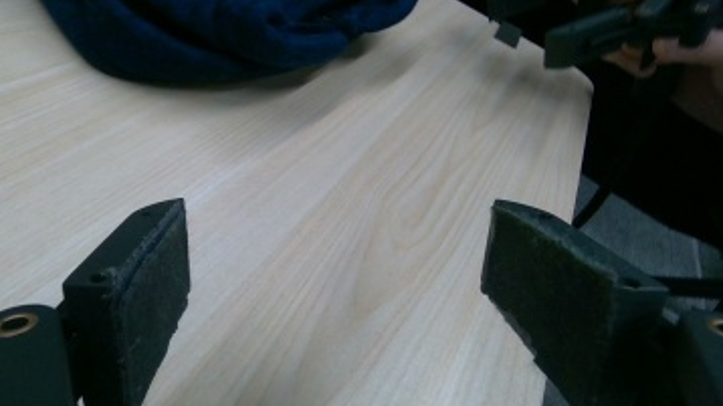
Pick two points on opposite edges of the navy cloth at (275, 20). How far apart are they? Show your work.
Real span ~ 17.6 cm
Edge pixels: (53, 20), (400, 20)
Span in the image = 400 - 53 = 347 px
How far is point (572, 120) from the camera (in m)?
0.298
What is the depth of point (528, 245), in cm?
8.4
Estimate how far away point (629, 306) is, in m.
0.065
